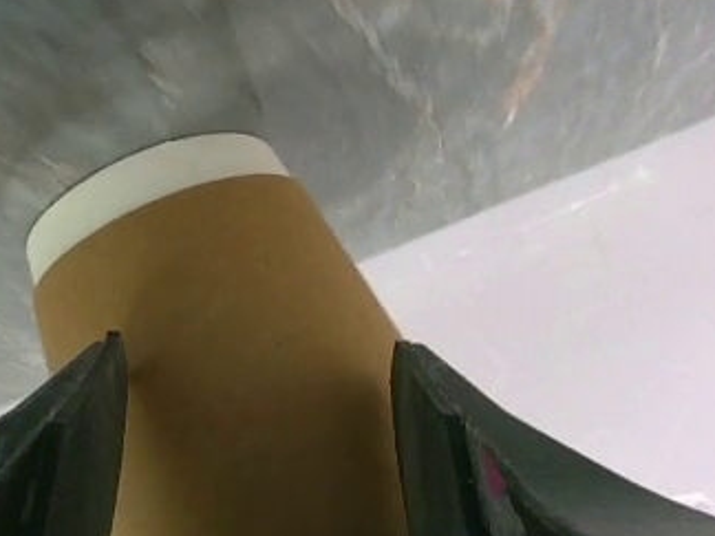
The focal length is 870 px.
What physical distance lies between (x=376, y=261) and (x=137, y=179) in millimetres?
182

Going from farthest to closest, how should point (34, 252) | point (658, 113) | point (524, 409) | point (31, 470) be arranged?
point (524, 409) > point (658, 113) > point (34, 252) > point (31, 470)

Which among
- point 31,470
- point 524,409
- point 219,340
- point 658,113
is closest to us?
point 31,470

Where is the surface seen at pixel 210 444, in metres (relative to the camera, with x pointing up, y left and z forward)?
(-0.029, 0.025, 0.144)

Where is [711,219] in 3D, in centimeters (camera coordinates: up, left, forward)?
(2.2, -15.9, 40.8)

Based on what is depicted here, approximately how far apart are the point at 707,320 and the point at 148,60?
31.9 cm

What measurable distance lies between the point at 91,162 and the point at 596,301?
10.66 inches

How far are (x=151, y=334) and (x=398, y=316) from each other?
0.21 meters

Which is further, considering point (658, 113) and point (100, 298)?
point (658, 113)

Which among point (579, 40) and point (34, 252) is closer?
point (34, 252)

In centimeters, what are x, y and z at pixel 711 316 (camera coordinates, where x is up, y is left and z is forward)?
(-2.1, -15.3, 39.3)

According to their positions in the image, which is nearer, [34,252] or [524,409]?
[34,252]

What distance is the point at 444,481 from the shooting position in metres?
0.11

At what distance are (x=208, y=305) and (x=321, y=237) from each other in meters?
0.03

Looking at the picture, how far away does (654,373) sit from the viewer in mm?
379

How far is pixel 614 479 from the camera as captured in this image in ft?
0.30

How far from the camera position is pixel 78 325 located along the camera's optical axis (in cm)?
16.1

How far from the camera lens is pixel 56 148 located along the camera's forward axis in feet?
0.50

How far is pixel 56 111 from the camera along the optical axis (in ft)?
0.46

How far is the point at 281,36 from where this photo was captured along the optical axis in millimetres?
153

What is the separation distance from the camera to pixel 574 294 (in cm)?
38.1

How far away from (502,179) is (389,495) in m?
0.19

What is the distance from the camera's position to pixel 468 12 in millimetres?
180
